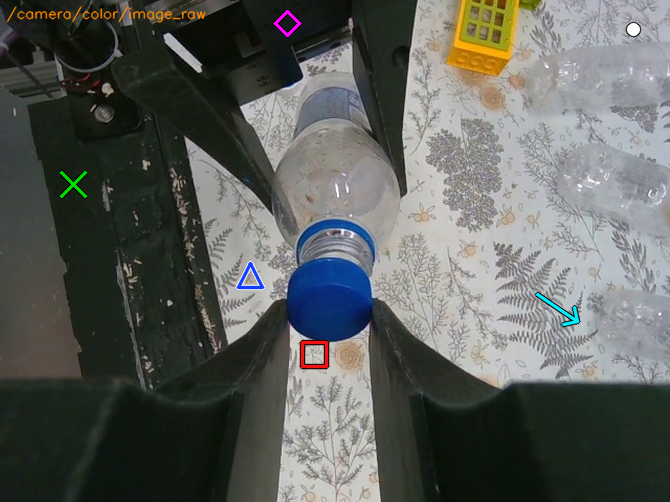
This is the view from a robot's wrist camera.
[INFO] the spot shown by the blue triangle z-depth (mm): 421
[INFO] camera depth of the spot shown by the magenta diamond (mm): 160
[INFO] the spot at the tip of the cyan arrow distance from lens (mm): 438
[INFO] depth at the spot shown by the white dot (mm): 499
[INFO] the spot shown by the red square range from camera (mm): 414
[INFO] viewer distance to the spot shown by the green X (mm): 423
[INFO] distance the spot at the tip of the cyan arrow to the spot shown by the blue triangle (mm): 350
